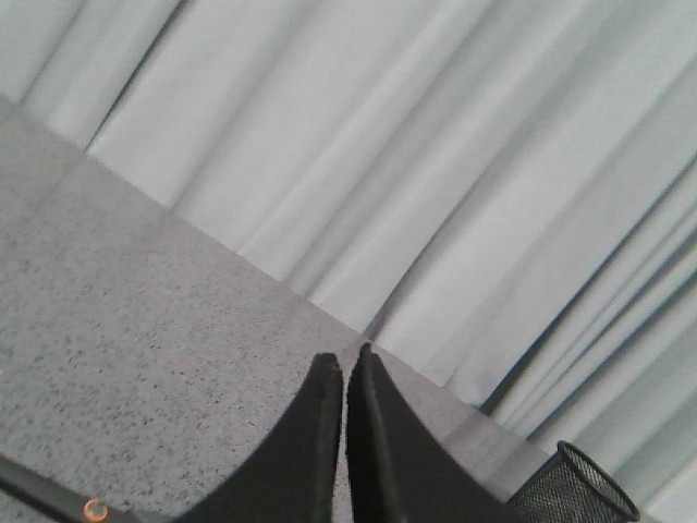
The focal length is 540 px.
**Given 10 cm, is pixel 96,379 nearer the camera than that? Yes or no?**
no

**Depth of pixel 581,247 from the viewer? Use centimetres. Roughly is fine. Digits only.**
73

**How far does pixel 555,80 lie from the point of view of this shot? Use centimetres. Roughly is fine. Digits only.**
64

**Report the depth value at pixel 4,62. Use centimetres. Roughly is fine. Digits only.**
52

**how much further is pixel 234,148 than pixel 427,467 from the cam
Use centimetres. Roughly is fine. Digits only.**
54

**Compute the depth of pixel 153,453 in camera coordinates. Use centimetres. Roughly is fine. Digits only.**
30

